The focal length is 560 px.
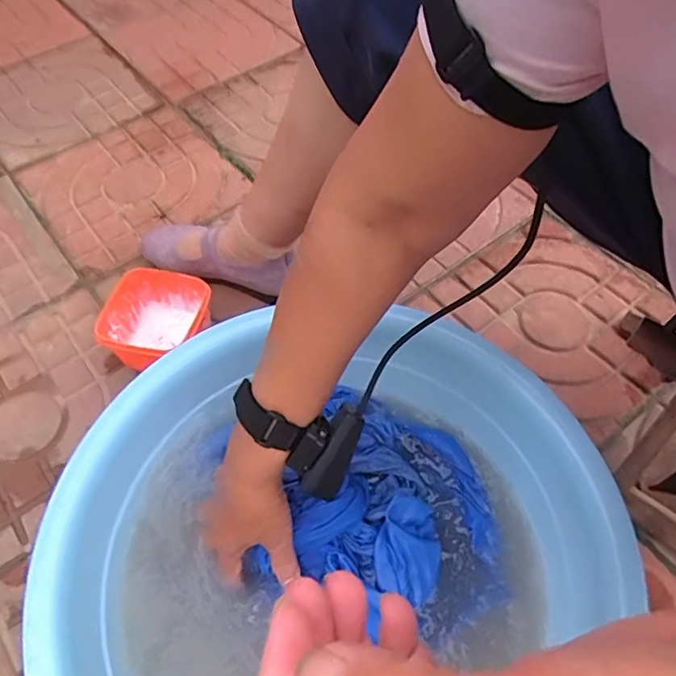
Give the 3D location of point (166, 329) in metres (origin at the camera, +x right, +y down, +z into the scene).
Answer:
(-0.214, -0.011, 0.704)

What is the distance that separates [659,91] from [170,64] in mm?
1016

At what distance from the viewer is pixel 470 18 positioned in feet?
0.75

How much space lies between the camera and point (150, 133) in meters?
0.92

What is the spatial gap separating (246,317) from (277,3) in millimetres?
845

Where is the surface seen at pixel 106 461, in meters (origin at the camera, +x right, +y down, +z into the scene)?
(-0.195, 0.104, 0.474)

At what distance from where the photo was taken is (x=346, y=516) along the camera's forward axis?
0.48 metres

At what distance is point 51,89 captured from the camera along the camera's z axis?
992 mm

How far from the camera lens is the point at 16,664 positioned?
51.9 cm

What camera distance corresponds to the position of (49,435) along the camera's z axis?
2.081 ft

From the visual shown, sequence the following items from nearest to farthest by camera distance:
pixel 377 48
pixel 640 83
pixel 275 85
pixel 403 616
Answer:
pixel 403 616, pixel 640 83, pixel 377 48, pixel 275 85

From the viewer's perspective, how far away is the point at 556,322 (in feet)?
2.37

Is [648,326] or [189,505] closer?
[648,326]

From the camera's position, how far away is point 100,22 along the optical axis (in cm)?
111.7

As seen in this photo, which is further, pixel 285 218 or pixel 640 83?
pixel 285 218

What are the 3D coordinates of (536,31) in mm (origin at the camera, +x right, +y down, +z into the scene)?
(73, -113, 208)

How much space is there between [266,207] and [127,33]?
78.1cm

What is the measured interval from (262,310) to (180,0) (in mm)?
931

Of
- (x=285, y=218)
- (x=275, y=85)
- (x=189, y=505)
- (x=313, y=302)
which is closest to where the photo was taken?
(x=313, y=302)

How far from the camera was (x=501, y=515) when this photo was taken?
0.51m

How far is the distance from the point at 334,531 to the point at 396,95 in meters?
0.34

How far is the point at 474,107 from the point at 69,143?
0.86 metres

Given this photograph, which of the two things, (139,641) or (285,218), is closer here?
(139,641)
